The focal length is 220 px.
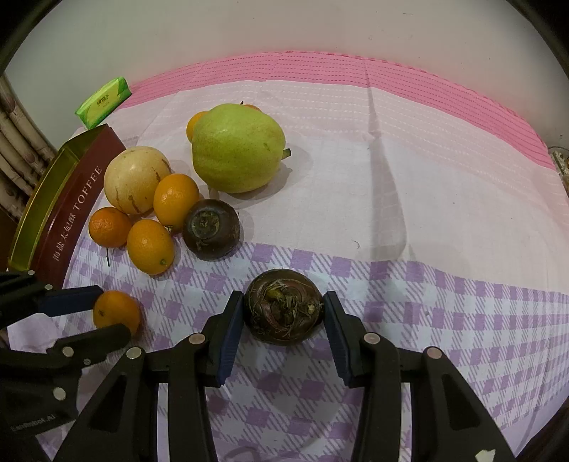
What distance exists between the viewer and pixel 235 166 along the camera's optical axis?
12.2 centimetres

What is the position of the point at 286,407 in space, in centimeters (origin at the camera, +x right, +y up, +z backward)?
(0.2, -9.6, -9.9)

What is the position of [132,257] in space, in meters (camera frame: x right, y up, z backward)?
(-0.102, -0.011, -0.122)

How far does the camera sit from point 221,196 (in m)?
0.162

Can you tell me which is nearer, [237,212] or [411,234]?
[411,234]

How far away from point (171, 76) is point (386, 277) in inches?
20.12

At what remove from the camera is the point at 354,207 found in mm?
149

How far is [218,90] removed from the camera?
0.808ft

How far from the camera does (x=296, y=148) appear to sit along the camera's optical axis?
0.581ft

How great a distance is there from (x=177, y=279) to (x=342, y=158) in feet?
0.517

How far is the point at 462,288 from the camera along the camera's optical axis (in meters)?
0.114

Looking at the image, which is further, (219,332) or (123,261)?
(123,261)

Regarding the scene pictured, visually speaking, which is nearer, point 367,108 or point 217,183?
point 217,183

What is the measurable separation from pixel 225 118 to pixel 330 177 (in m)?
0.089

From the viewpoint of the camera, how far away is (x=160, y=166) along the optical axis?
14.6 cm

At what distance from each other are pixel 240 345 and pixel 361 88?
1.009ft

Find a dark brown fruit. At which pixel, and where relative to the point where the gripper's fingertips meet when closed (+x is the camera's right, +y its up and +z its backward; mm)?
(283,307), offset (-1, 5, 30)

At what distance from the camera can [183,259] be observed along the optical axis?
0.142 m
